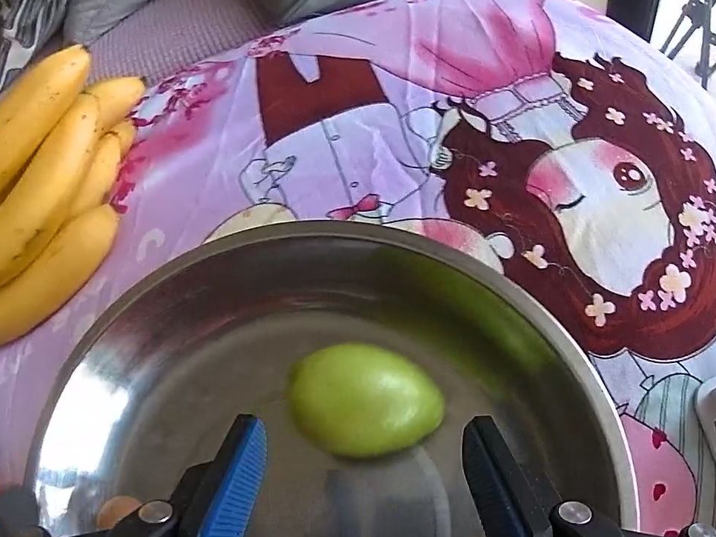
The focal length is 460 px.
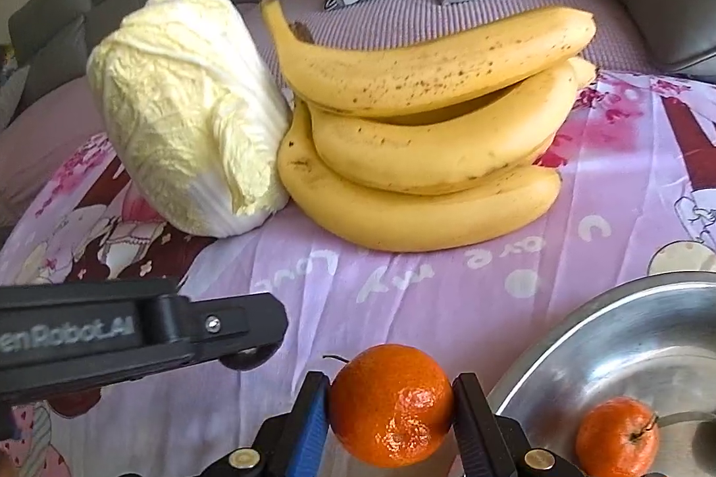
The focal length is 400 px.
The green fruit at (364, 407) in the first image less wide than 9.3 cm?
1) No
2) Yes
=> 2
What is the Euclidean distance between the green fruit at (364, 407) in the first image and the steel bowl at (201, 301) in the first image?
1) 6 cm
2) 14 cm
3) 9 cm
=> 3
